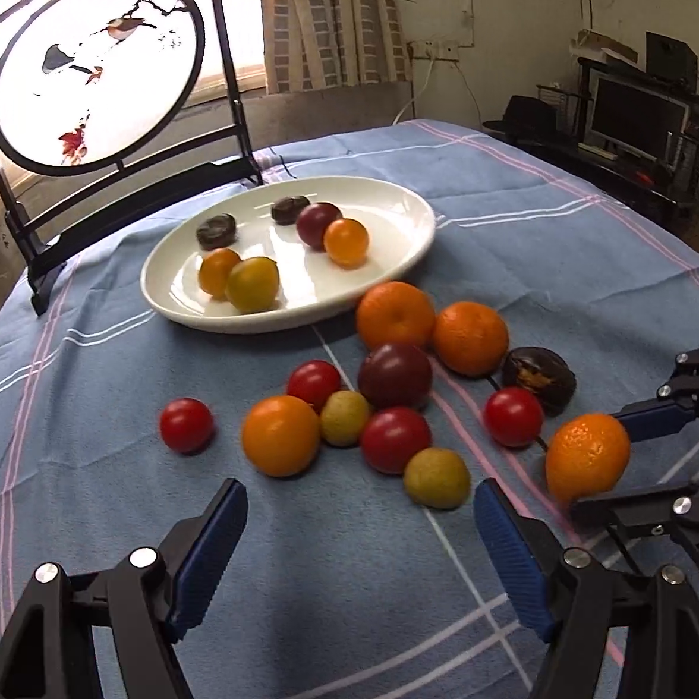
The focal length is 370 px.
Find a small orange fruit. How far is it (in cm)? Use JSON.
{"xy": [472, 339], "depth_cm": 18.5}
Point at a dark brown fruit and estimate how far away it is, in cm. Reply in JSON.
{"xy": [535, 368], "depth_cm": 16.5}
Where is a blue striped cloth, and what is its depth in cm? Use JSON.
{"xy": [363, 639], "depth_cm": 12.1}
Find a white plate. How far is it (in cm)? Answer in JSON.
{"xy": [386, 210], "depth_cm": 32.5}
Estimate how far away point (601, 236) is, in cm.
30.4
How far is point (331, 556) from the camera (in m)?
0.146
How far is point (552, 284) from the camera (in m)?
0.257
